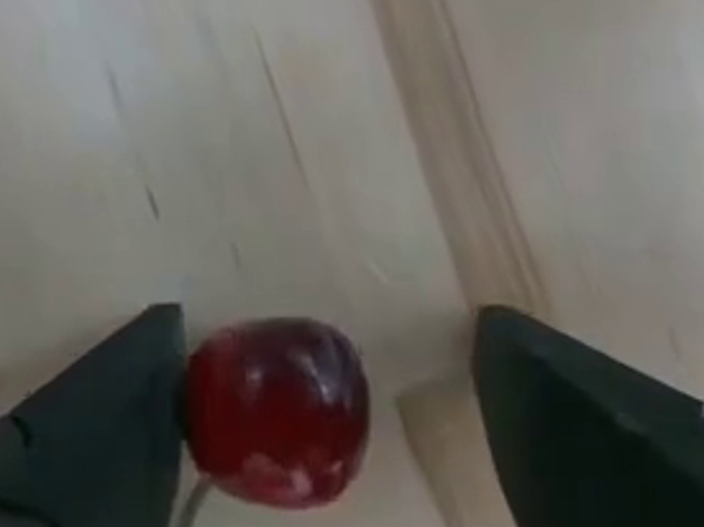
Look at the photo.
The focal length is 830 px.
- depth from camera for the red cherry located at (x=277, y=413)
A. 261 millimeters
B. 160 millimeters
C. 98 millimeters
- C. 98 millimeters
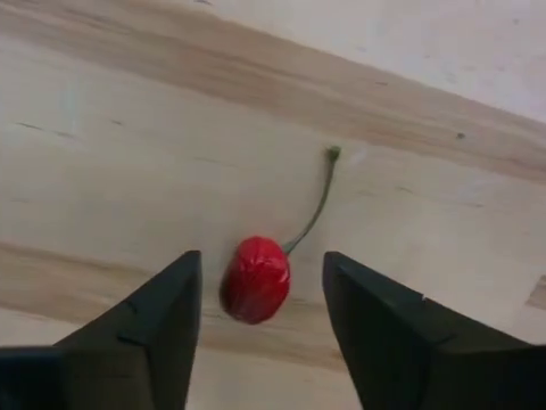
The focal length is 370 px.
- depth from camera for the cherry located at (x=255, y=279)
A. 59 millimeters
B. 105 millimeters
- B. 105 millimeters
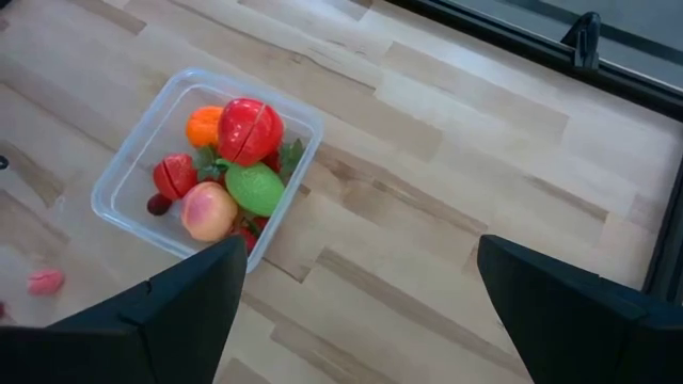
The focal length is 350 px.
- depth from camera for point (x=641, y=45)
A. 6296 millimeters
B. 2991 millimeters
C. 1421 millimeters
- C. 1421 millimeters
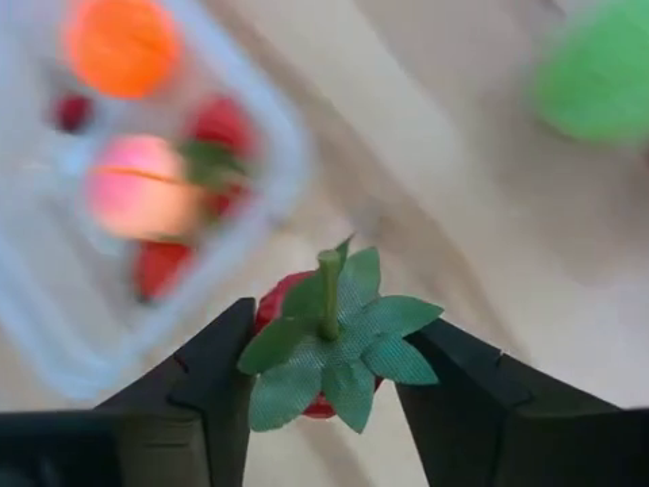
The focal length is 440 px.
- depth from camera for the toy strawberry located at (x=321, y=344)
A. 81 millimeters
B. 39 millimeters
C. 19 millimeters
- A. 81 millimeters
